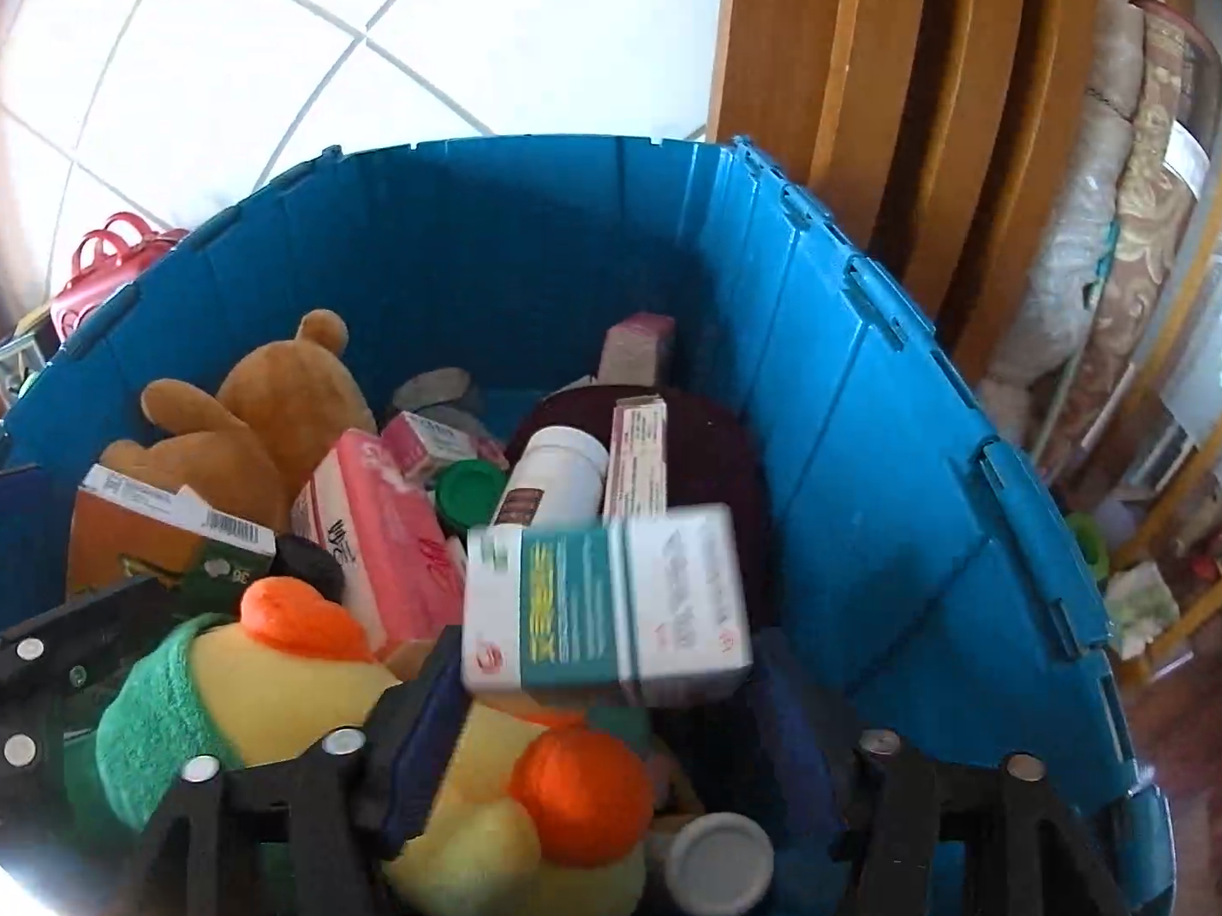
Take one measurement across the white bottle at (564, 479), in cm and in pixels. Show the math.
Real span ≈ 4.2 cm
Edge pixels: (513, 469), (602, 487)
Apparent span = √((602 - 513)² + (487 - 469)²) = 91 px
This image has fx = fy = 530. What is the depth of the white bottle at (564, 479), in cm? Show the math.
Distance from the camera = focal length · real span / apparent span = 530 · 4.2 / 91 = 24.5 cm
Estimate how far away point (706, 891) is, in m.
0.155
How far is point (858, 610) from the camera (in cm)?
16.5
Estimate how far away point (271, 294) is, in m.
0.305
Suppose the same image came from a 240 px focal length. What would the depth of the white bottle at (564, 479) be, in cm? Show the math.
Distance from the camera = focal length · real span / apparent span = 240 · 4.2 / 91 = 11.1 cm
